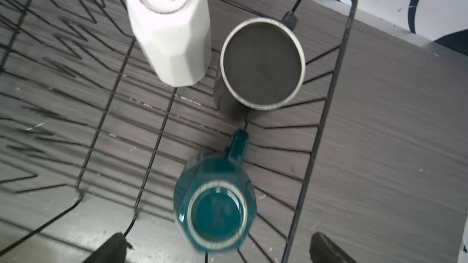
Is 3 in forward too far, in the sense that the gripper's fingertips would go past the teal mug at pixel x=215, y=211? Return JSON.
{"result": true}
gripper left or right of the black mug at pixel x=262, y=63? Return JSON.
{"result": "left"}
Is the perpendicular distance from the teal mug to the gripper's pointing axis at most 0.7 in? Return JSON.
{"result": false}
Quick one: in the image, is the black mug at pixel x=262, y=63 down or up from the teal mug at pixel x=215, y=211? Return JSON.
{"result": "up"}
